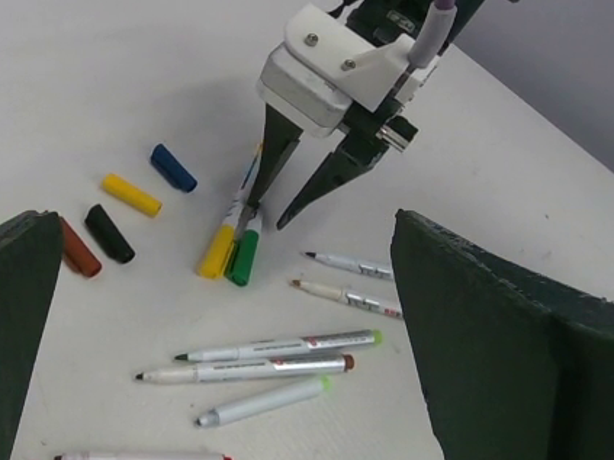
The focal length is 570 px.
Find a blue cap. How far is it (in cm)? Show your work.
Pixel: (166, 164)
Edges: (154, 151), (190, 190)
Apparent size = √((190 − 154)² + (190 − 151)²) = 53 px
Physical size ≈ 4.0 cm
Distance = focal length × physical size ÷ apparent size = 570 × 4.0 ÷ 53 = 43.0 cm
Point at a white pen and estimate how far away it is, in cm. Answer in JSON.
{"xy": [343, 362], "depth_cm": 33.9}
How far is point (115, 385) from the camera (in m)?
0.299
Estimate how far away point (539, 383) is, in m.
0.078
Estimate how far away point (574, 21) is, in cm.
62.9
